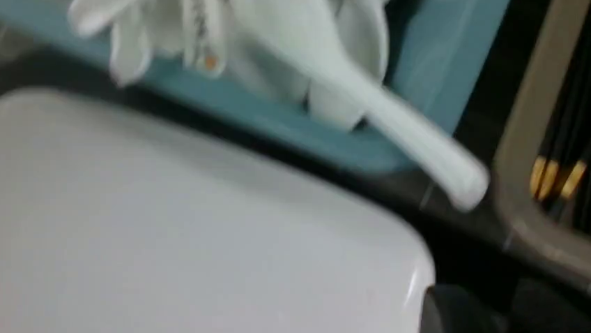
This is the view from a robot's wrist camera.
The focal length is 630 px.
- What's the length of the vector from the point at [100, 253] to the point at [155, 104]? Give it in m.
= 0.078
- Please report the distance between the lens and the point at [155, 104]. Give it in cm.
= 31.2
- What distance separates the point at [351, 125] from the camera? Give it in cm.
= 25.0
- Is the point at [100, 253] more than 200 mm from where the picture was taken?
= Yes.
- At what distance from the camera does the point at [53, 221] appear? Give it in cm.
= 30.3
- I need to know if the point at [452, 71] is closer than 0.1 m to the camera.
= No.
